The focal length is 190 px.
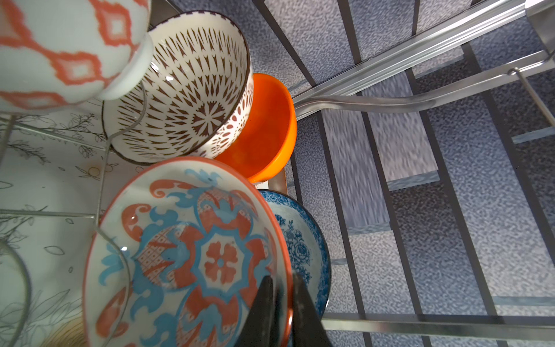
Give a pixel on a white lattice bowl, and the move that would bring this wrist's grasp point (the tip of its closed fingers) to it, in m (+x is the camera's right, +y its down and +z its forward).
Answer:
(59, 51), offset (-0.073, -0.089, -0.031)

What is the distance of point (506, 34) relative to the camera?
307 millimetres

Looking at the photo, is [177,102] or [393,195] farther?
[393,195]

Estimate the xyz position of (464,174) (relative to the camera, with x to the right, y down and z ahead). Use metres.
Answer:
(0.300, -0.001, 0.314)

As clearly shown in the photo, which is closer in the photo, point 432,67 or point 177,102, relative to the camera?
point 177,102

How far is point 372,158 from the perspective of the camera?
38.6cm

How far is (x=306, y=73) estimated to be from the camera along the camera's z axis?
1.273 feet

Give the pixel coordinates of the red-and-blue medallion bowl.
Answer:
(185, 255)

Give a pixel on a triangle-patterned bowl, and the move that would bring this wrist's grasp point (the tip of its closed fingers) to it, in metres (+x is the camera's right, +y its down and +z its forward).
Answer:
(192, 90), offset (-0.080, -0.122, 0.081)

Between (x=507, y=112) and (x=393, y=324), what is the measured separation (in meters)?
0.348

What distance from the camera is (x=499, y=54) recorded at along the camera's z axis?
309 millimetres

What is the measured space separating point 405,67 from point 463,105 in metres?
0.116

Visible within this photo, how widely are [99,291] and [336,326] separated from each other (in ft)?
0.685

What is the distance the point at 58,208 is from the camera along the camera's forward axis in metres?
0.129

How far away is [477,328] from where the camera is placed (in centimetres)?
15.8

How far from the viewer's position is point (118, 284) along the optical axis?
0.379 ft

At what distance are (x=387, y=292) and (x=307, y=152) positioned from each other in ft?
0.982

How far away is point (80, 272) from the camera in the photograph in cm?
13.0

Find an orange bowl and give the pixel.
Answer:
[263, 132]

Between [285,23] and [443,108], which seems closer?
[285,23]

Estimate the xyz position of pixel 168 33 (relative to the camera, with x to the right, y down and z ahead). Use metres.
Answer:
(-0.086, -0.102, 0.150)

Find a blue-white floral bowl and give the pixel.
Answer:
[302, 246]
